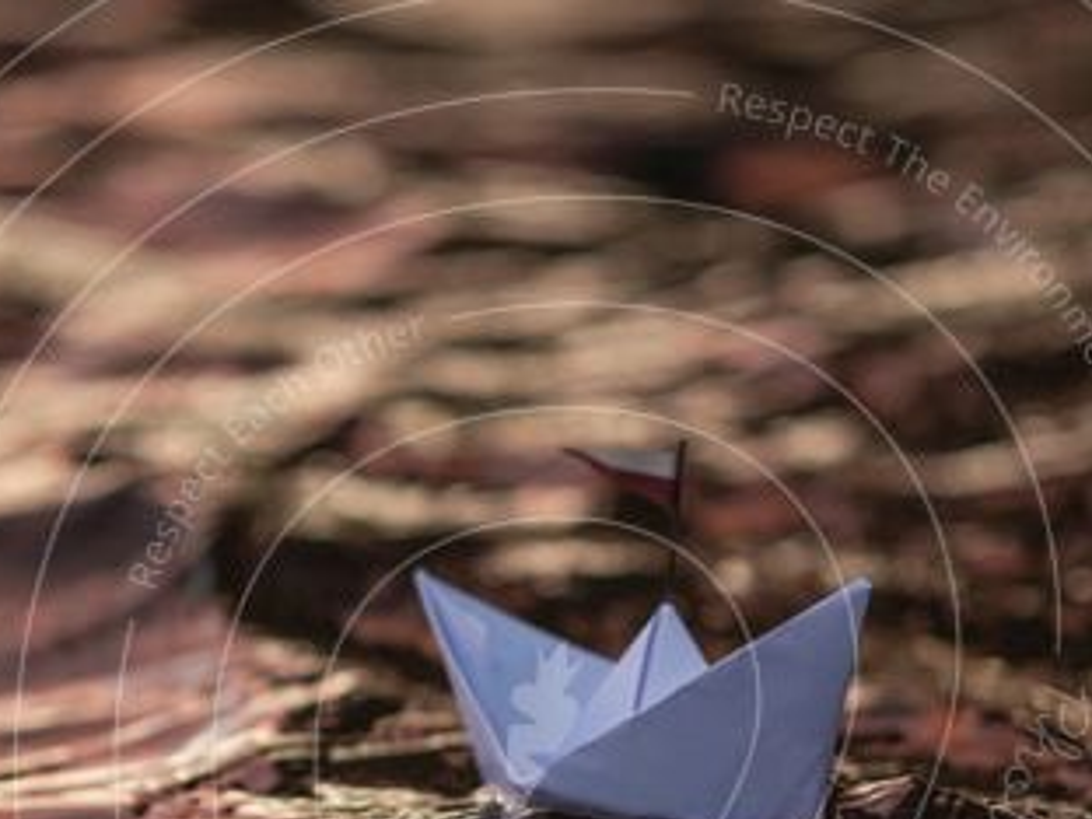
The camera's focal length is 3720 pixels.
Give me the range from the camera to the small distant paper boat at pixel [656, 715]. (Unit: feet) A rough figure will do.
5

